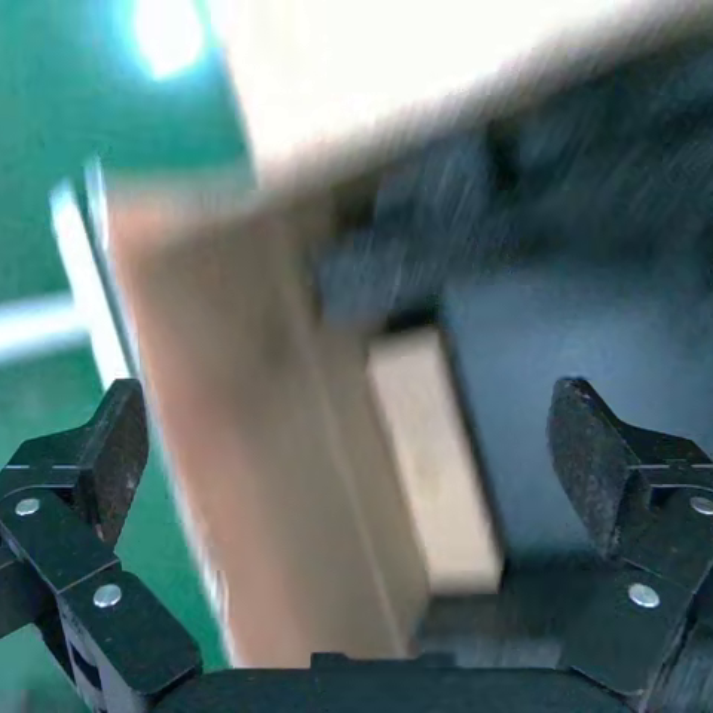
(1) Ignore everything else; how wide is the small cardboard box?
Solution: 0.050 meters
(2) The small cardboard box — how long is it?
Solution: 0.188 meters
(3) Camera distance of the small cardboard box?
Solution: 0.433 meters
